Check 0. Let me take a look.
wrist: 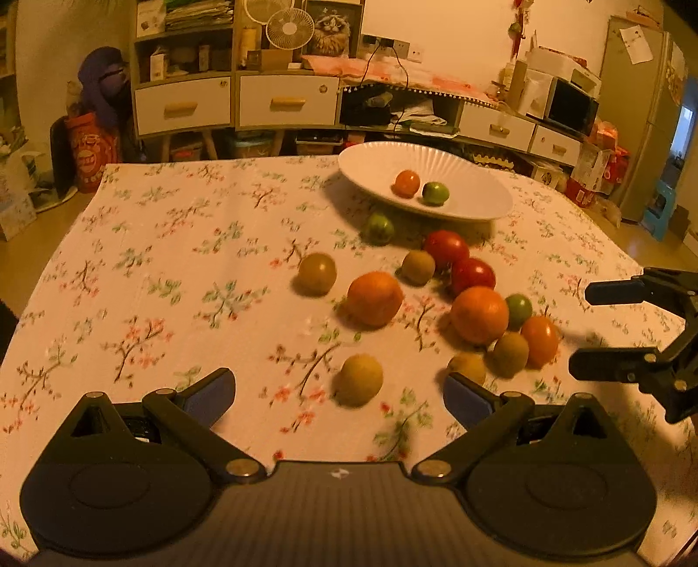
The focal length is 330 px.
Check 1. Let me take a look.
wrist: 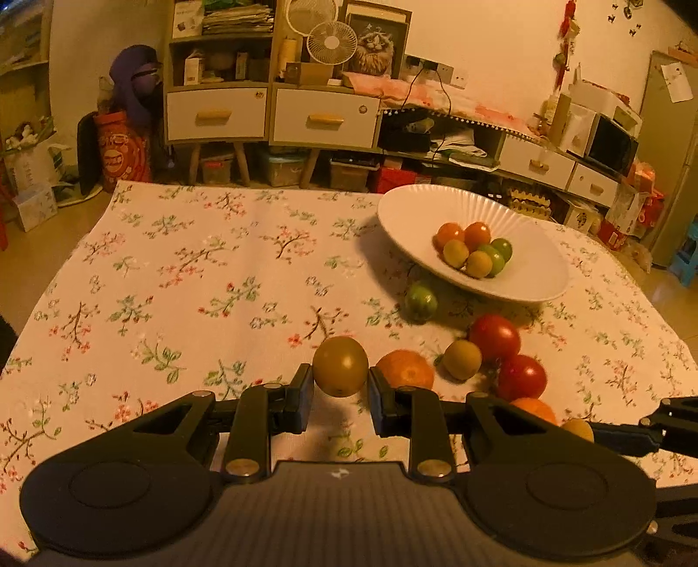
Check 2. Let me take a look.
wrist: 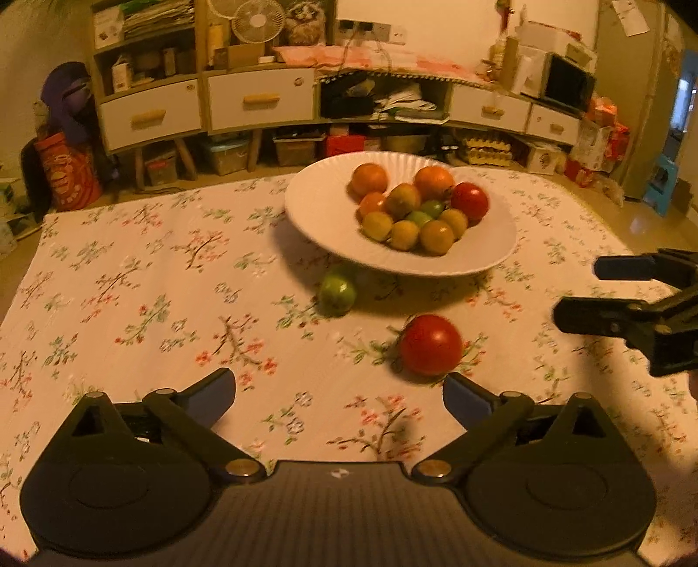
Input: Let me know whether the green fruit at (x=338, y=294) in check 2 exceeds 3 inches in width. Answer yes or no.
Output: no
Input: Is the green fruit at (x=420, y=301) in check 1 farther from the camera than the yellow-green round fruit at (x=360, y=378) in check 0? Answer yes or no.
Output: yes
